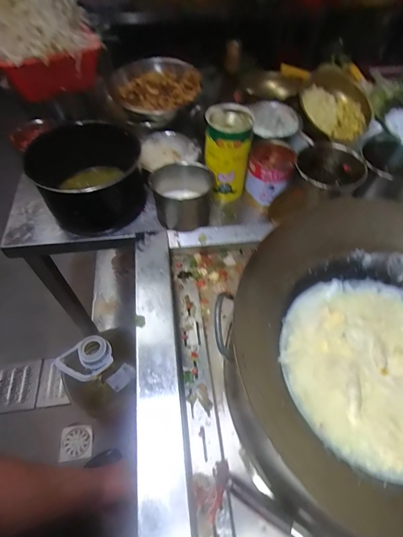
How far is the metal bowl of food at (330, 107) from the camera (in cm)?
77.1
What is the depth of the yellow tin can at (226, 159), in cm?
68.1
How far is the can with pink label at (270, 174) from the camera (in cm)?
68.2
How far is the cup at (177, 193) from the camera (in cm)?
69.0
